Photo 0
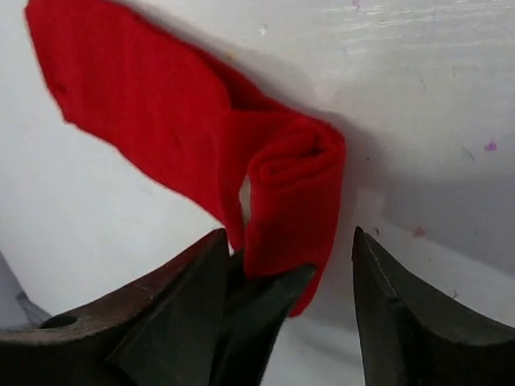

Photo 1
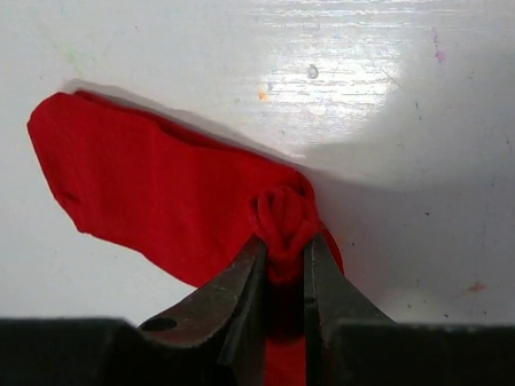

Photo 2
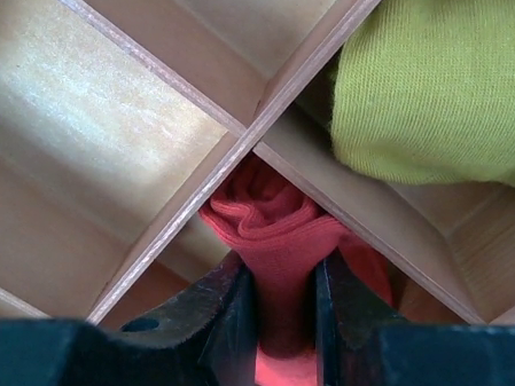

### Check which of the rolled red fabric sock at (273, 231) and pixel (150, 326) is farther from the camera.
The rolled red fabric sock at (273, 231)

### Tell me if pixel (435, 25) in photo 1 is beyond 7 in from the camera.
No

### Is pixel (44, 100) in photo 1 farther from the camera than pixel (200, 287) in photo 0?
Yes

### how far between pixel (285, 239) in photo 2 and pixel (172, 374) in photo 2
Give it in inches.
Roughly 2.6 in

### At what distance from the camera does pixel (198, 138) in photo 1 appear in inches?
Roughly 6.7 in

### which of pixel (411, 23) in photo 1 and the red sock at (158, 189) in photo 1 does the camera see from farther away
The red sock at (158, 189) in photo 1

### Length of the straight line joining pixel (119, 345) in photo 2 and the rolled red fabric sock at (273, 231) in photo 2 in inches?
Roughly 2.9 in

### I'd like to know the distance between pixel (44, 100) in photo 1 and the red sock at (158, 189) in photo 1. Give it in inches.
Roughly 2.5 in

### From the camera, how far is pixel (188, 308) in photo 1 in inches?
Roughly 3.3 in

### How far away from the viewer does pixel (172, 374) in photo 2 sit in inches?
Roughly 1.9 in

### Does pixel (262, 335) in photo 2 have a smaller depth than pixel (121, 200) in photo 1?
Yes

